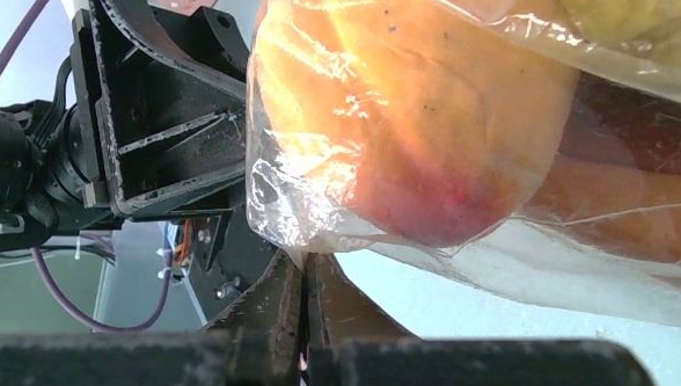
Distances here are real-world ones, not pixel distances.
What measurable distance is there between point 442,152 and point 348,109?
0.89 inches

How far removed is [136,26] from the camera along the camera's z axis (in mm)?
192

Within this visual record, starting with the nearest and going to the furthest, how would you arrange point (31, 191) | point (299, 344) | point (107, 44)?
point (299, 344)
point (107, 44)
point (31, 191)

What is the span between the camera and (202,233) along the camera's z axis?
1.443 ft

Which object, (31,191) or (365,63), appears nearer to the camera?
(365,63)

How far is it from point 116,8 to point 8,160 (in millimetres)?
98

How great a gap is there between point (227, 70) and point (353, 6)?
11.8cm

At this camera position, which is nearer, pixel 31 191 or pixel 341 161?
pixel 341 161

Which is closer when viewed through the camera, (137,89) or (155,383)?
(155,383)

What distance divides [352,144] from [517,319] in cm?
13.2

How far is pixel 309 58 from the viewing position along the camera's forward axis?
114mm

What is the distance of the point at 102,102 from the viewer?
19.6cm

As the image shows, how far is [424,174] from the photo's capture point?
0.109 metres

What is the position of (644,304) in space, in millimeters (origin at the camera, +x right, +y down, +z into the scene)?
(101, 37, 173)

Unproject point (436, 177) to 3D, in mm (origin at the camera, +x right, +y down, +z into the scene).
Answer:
(20, -3, 109)

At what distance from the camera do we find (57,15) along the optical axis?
2.089ft

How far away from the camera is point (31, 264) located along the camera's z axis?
0.753 meters

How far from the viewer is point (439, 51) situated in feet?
0.352

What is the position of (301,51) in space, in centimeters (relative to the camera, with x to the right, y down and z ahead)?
(-0.9, -3.3, 11.5)

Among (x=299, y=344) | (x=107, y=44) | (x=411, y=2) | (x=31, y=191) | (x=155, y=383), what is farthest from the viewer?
(x=31, y=191)

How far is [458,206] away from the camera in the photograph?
0.110 metres
